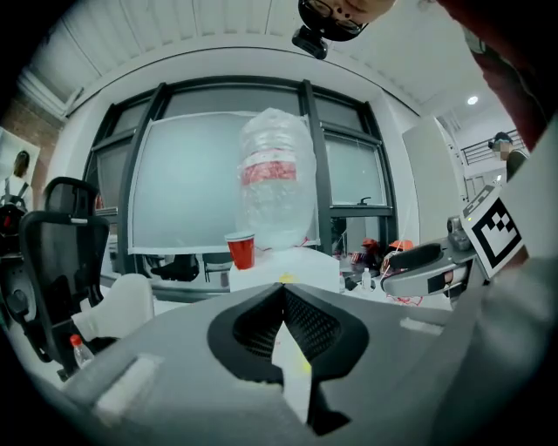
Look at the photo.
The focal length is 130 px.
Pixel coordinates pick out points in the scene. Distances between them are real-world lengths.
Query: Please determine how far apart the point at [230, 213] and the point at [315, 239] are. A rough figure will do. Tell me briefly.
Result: Around 0.71 m, point to point.
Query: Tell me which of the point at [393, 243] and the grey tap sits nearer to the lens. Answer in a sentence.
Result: I can't answer that: there isn't a grey tap in the photo.
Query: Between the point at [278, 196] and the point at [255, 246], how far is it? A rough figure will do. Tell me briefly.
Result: About 0.16 m apart.
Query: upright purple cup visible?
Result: No.
